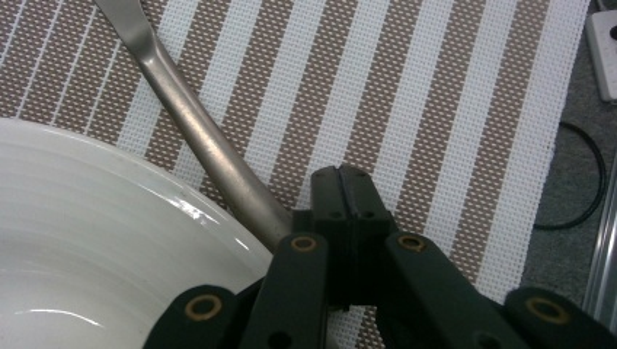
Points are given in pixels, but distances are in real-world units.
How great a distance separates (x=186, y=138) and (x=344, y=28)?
7.0 centimetres

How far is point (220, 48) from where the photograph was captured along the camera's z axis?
4.56 inches

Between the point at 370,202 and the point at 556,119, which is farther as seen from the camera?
the point at 556,119

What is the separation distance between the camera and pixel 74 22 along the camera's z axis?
4.56 inches

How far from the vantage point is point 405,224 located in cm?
11.1

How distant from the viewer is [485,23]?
0.118 meters

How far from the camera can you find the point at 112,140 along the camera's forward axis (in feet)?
0.370

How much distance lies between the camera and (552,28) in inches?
4.65

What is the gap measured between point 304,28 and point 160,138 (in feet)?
0.217

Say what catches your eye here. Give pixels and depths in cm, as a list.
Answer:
- metal utensil [191,128]: 11.0 cm
- striped placemat [450,109]: 11.5 cm

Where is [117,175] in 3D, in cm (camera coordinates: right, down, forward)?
(-4.7, 0.0, 7.7)

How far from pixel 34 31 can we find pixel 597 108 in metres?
1.148

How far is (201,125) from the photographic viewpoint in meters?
0.111

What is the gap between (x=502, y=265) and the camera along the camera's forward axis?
111 mm

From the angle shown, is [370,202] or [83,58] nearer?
[370,202]

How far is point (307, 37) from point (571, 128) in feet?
3.294

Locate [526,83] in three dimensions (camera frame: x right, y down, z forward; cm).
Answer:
(8.1, -3.4, 11.6)
